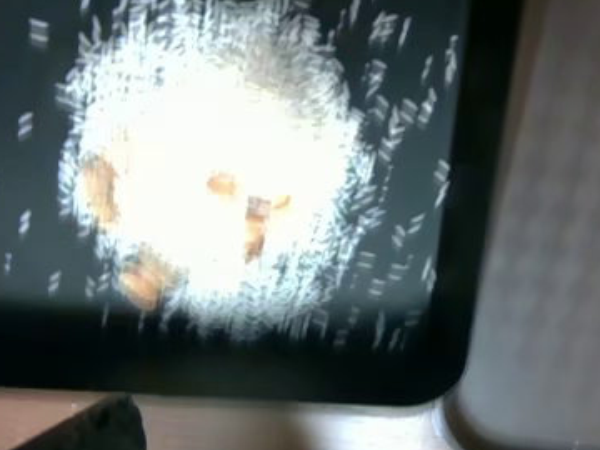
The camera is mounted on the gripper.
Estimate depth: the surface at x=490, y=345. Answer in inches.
9.6 inches
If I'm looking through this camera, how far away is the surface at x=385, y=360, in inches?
9.5 inches
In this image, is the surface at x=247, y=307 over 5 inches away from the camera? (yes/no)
Yes
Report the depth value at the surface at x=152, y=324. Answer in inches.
10.0 inches
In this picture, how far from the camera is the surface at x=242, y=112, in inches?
8.7 inches
